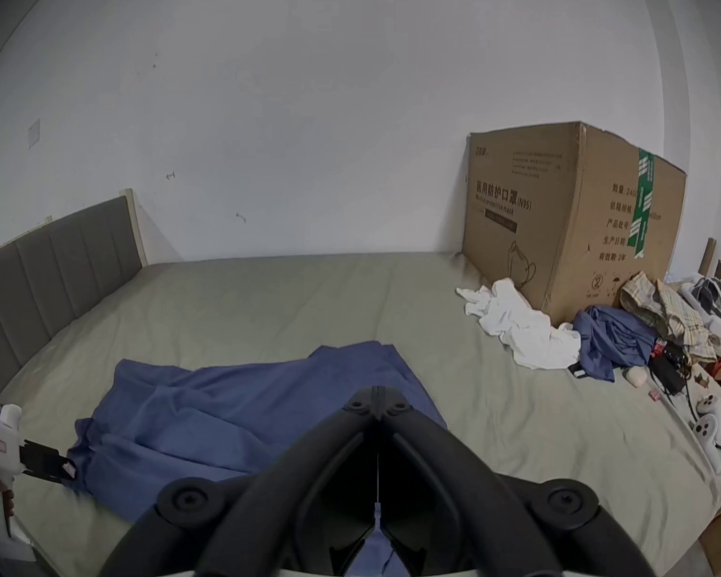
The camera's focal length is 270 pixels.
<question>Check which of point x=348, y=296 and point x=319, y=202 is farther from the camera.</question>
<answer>point x=319, y=202</answer>
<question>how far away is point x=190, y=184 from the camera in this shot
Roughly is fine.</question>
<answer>around 97 cm</answer>
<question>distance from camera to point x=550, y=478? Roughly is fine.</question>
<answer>around 26 cm</answer>
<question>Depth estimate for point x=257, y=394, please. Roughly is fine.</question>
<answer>around 42 cm</answer>
